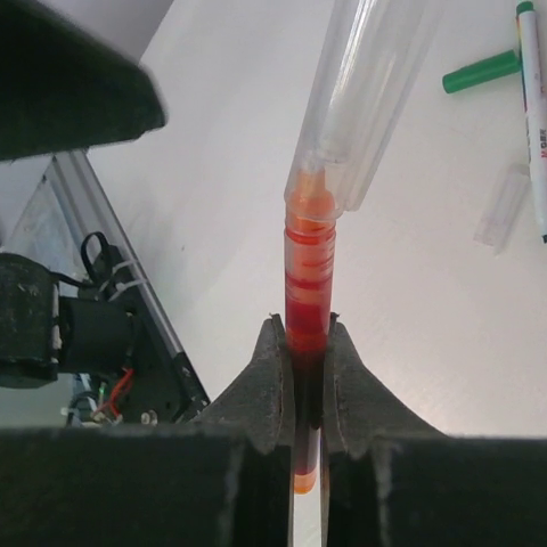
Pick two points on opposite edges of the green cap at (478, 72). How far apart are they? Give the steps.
Actual size ≈ 4.2 cm
Opposite edges: (442, 84), (519, 59)
Apparent size = √((519 - 442)² + (84 - 59)²) = 81 px
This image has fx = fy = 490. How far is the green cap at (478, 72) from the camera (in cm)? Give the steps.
Distance = focal length · actual size / apparent size = 490 · 4.2 / 81 = 25.4 cm
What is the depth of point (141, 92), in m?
0.104
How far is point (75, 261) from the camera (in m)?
0.526
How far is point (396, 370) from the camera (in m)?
0.279
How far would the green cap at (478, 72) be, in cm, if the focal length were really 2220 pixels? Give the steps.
Distance = focal length · actual size / apparent size = 2220 · 4.2 / 81 = 115.1 cm
